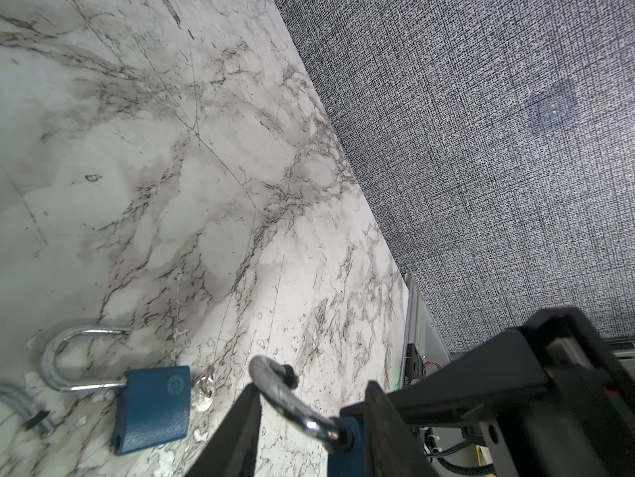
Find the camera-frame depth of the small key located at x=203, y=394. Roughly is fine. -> 0.18 m
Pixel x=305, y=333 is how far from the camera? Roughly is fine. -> 0.28 m
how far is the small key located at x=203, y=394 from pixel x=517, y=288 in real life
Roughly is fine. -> 0.69 m
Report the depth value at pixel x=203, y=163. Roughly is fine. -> 0.24 m
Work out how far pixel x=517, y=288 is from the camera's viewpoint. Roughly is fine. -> 0.62 m
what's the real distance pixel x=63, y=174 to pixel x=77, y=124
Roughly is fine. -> 0.04 m
